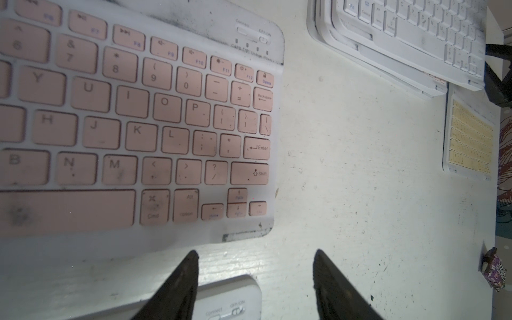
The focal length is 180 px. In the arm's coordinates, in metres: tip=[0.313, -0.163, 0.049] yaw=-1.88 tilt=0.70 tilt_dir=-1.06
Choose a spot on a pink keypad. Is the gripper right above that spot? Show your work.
Pink keypad: pixel (138, 124)
Spot straight below the gripper: (235, 239)
Offset right in the picture ≈ -0.054 m
Offset up in the picture ≈ 0.066 m
Picture right, in the arm's axes = (cos(yaw), sin(yaw)) = (cos(-1.88), sin(-1.88)) = (-0.304, -0.953)
Picture up, in the arm's axes = (-sin(yaw), cos(yaw)) = (0.953, -0.304)
Move = offset right · picture right + offset up · picture up = -0.054 · (-0.304, -0.953) + 0.066 · (0.953, -0.304) = (0.079, 0.031) m
Target = tip + move = (0.313, -0.163) + (0.079, 0.031) = (0.392, -0.132) m
Length of the move = √(0.079² + 0.031²) = 0.085 m
Lined up (within 0.02 m)? 0.085 ≥ 0.02, so no
